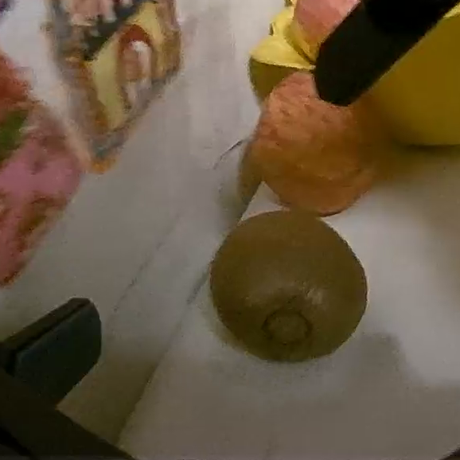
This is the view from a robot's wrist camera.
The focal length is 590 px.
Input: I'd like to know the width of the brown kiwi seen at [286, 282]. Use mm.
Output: 52 millimetres
